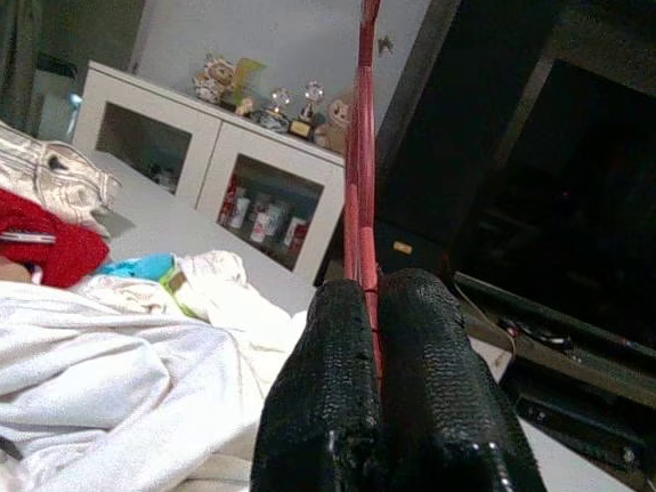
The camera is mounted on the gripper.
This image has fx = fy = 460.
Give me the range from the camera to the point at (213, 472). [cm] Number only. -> 25.1
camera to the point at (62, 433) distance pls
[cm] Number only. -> 23.8
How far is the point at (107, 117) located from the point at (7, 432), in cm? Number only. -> 115.0
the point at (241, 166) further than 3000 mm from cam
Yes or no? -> No
